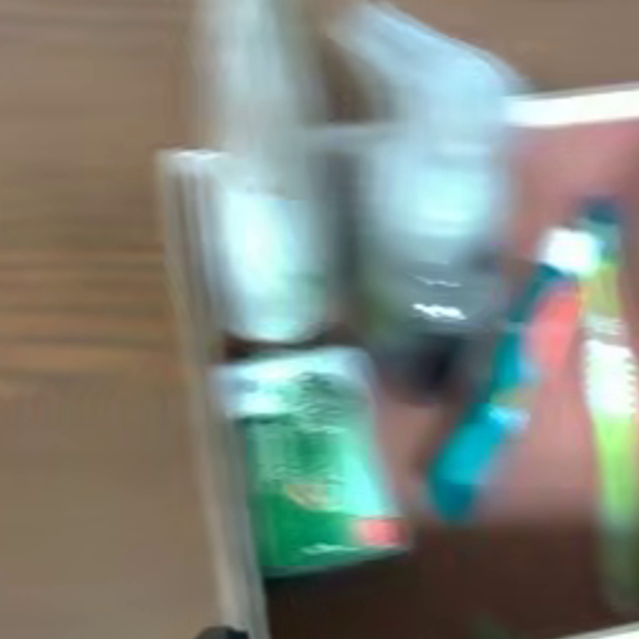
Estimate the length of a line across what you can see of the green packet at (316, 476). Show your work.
Real size ≈ 8.6 cm
Opposite edges: (287, 353), (337, 565)
Size in the image = √((337 - 287)² + (565 - 353)²) = 218 px
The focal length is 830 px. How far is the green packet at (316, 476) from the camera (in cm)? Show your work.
Depth = focal length × real size / size in the image = 830 × 8.6 / 218 = 32.7 cm
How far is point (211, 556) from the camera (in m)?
0.34
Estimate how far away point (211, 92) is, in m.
0.41
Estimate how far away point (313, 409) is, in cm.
32.8
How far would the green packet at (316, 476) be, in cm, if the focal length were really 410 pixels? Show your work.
Depth = focal length × real size / size in the image = 410 × 8.6 / 218 = 16.2 cm
